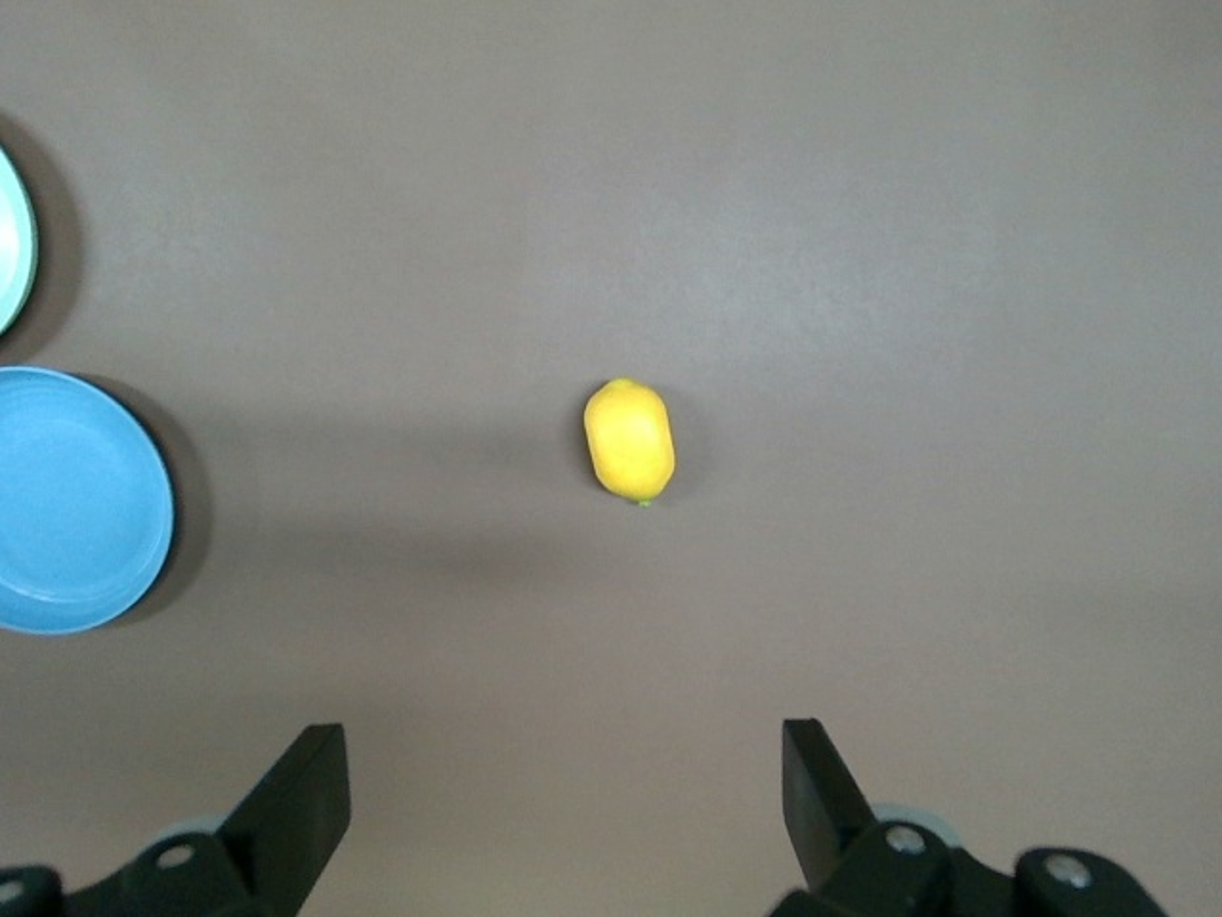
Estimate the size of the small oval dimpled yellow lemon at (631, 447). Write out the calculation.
Real span ≈ 9.0 cm
Edge pixels: (617, 378), (643, 506)
Span in pixels = √((643 - 617)² + (506 - 378)²) = 131 px
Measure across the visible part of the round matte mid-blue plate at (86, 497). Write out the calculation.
Real span ≈ 18.4 cm
Edge pixels: (86, 383), (86, 629)
Span in pixels = 629 - 383 = 246 px
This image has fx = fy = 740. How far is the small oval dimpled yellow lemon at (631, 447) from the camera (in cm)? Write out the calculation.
Depth = focal length · real span / span in pixels = 740 · 9.0 / 131 = 50.8 cm
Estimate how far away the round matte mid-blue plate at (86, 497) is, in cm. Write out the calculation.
Depth = focal length · real span / span in pixels = 740 · 18.4 / 246 = 55.3 cm
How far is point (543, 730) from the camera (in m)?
0.580
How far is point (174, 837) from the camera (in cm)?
10.6
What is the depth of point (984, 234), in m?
0.521
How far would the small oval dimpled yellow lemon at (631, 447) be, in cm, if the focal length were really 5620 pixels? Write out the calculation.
Depth = focal length · real span / span in pixels = 5620 · 9.0 / 131 = 386.1 cm
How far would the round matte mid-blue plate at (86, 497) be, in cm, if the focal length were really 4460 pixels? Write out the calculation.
Depth = focal length · real span / span in pixels = 4460 · 18.4 / 246 = 333.6 cm
